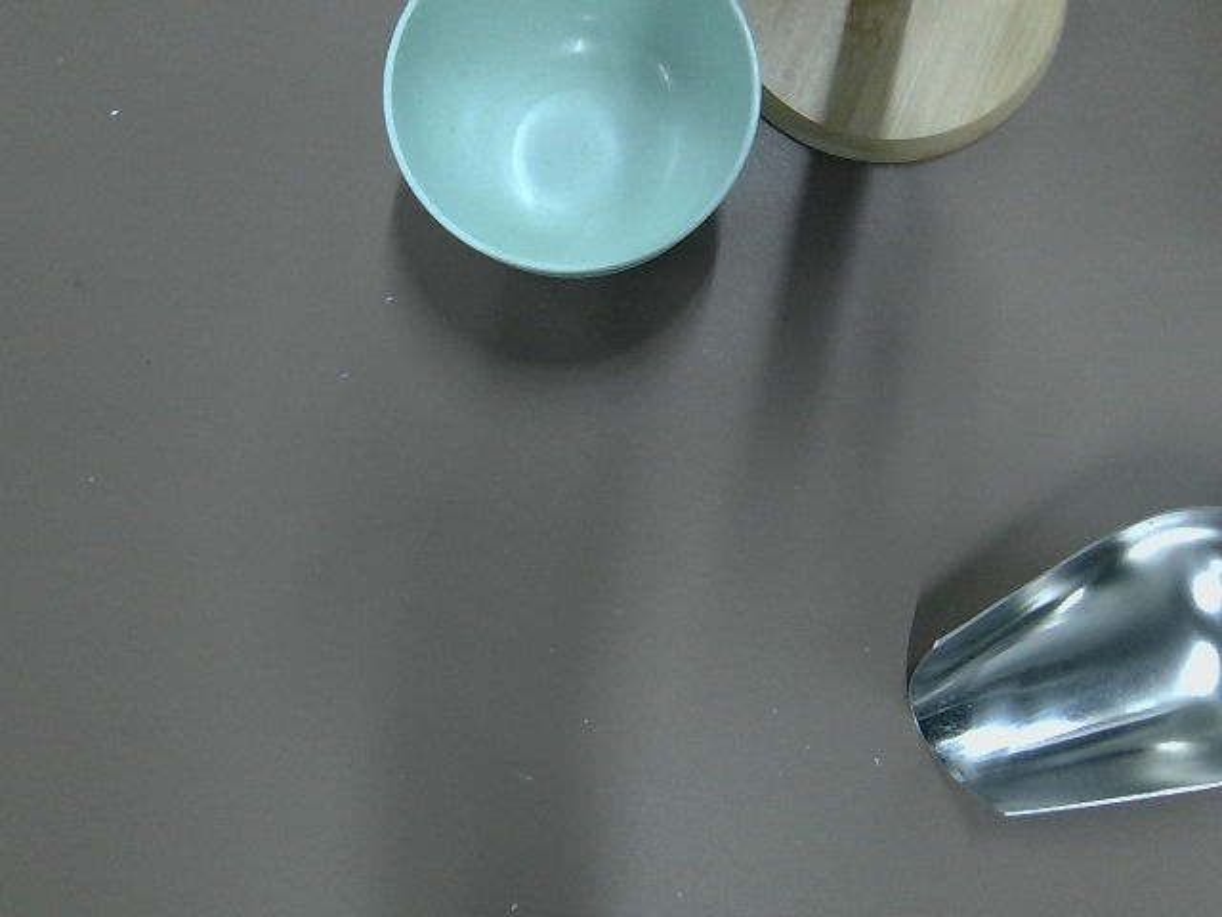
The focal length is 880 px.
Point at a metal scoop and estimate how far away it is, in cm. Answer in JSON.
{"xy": [1079, 669], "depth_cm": 33.1}
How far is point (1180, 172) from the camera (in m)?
0.365
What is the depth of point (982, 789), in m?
0.335
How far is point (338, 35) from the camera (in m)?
0.377
